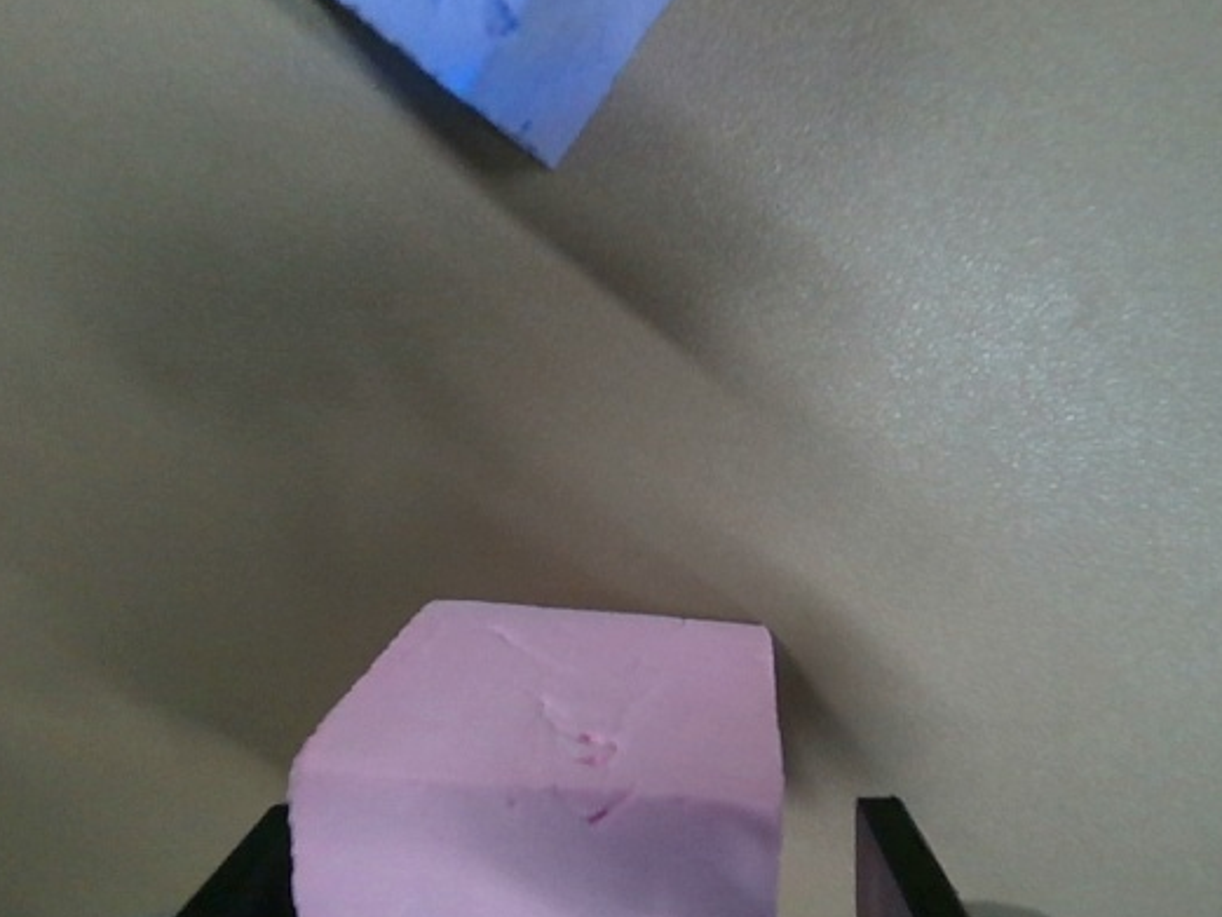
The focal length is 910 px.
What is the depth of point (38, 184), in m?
0.156
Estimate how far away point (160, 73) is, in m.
0.151
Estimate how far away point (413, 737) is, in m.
0.115
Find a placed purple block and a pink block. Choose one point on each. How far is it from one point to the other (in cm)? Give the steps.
Placed purple block: pixel (521, 10), depth: about 9.5 cm
Pink block: pixel (538, 800), depth: about 10.5 cm
Offset in the image plane: about 8.7 cm
Depth offset = 10.5 - 9.5 = 1.0 cm
Distance = sqrt(offset in the image plane^2 + depth offset^2) = sqrt(8.7^2 + 1.0^2) = 8.8 cm
